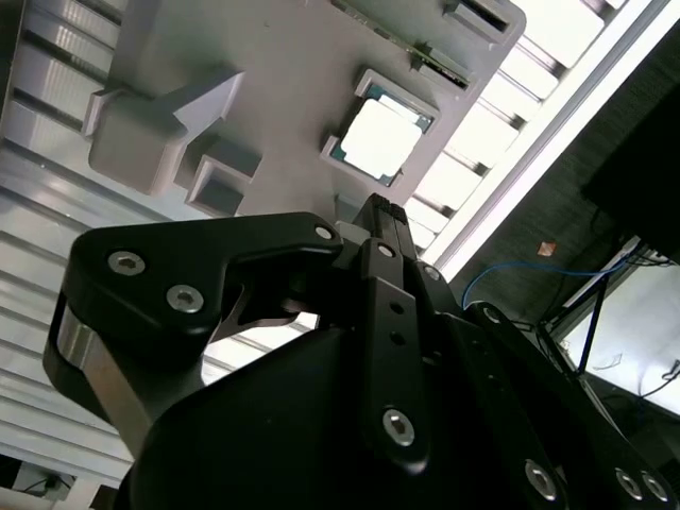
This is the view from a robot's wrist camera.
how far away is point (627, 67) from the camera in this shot approx. 0.274 meters
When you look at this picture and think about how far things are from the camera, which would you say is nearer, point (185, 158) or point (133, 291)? point (133, 291)
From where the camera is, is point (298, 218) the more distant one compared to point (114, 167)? nope
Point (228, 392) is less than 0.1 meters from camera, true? yep
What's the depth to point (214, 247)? approx. 0.092 meters
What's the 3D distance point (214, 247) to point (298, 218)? approx. 0.032 meters
